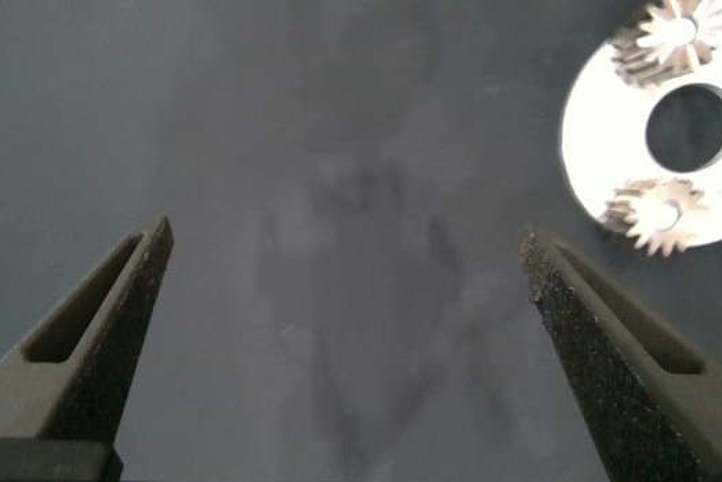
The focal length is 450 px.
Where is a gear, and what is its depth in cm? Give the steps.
Pixel: (653, 205)
Edges: (616, 191), (690, 228)
Apparent size = sqrt((690 - 616)**2 + (228 - 191)**2) = 83 px
Physical size ~ 4.9 cm
Distance from the camera = focal length * physical size / apparent size = 450 * 4.9 / 83 = 26.6 cm
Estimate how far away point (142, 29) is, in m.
0.28
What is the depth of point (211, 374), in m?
0.32
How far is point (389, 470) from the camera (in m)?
0.32
